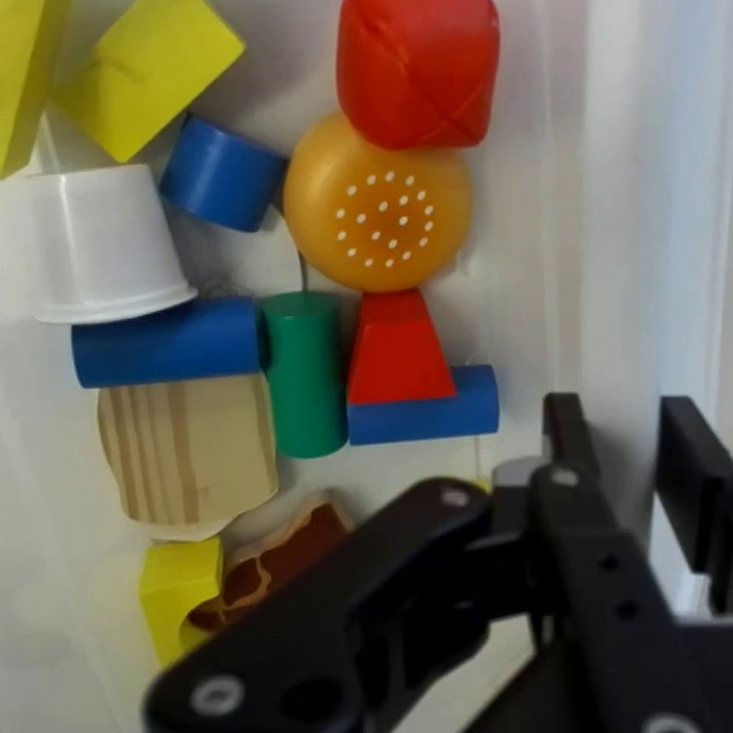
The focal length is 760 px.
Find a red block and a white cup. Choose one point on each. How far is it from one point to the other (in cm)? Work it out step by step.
Red block: pixel (399, 369), depth ≈ 28.2 cm
White cup: pixel (112, 277), depth ≈ 23.7 cm
Offset across the image ≈ 9.0 cm
Depth offset = 28.2 − 23.7 = 4.5 cm
Distance = √(offset across the image² + depth offset²) = √(9.0² + 4.5²) = 10.1 cm
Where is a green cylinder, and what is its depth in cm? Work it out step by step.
Location: (301, 314)
Edges: (298, 292), (313, 457)
Size in pixels = √((313 − 298)² + (457 − 292)²) = 166 px
True size ≈ 6.5 cm
Depth = focal length × true size / size in pixels = 760 × 6.5 / 166 = 29.8 cm
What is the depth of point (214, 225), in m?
0.284
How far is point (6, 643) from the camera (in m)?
0.335
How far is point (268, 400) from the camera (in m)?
0.305
